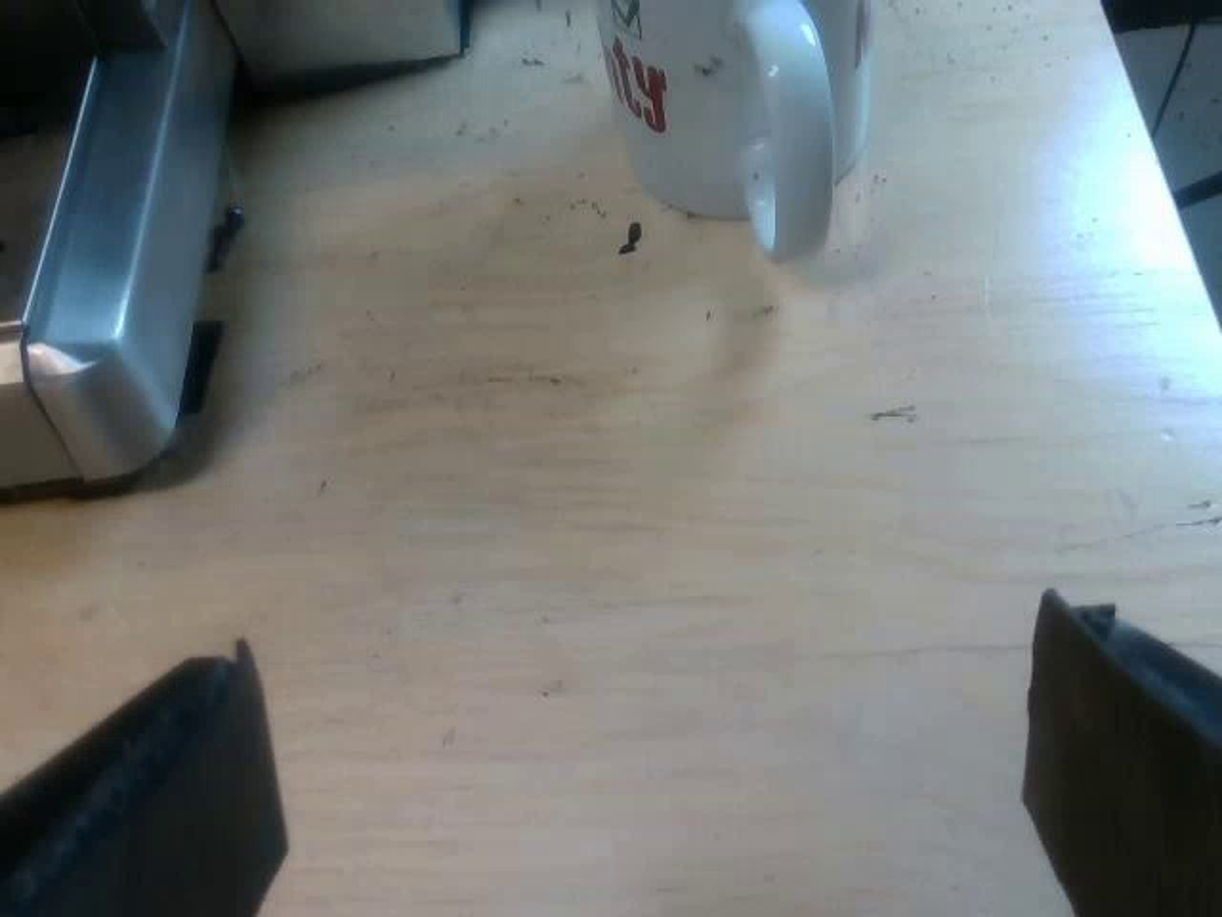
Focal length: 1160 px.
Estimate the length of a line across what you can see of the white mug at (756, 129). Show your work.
Actual span ≈ 7.7 cm
Edges: (623, 129), (865, 129)
Apparent span = 865 - 623 = 242 px
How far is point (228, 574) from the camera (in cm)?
33.3
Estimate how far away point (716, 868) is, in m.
0.271
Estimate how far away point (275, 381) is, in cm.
37.0
